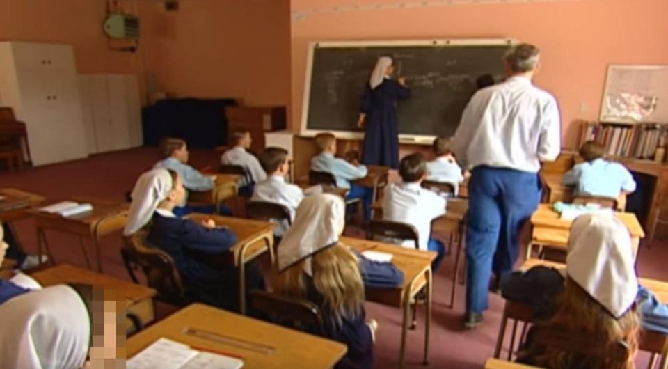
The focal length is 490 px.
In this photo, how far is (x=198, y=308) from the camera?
1741 millimetres

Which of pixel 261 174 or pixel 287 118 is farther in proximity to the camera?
pixel 287 118

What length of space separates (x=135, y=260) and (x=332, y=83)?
4.20 meters

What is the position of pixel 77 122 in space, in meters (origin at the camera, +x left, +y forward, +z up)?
(4.73, 8.98, 1.13)

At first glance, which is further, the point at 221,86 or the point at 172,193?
the point at 221,86

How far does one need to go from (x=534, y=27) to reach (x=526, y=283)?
4008 millimetres

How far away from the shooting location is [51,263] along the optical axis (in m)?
3.96

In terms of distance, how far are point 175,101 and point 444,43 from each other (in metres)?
6.48

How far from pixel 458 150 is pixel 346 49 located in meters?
3.34

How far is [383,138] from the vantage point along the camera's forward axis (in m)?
5.66

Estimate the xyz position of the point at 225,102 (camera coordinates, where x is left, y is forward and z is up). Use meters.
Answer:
(2.23, 9.98, 1.67)

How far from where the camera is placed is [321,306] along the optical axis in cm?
194

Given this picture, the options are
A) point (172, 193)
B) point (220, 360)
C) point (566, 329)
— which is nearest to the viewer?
point (220, 360)

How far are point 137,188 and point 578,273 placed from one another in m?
2.08

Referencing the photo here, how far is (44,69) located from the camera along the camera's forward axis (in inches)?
328

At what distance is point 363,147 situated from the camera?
578 centimetres

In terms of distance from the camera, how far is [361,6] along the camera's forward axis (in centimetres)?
592

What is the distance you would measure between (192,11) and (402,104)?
6.47 meters

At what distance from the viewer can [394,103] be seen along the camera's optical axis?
5645 millimetres

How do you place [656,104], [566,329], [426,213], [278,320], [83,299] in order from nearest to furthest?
[83,299], [566,329], [278,320], [426,213], [656,104]

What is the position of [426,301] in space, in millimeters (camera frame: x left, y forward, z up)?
(-506, 2676, -644)

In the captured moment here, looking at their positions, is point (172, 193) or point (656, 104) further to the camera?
point (656, 104)

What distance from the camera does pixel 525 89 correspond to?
2748 millimetres
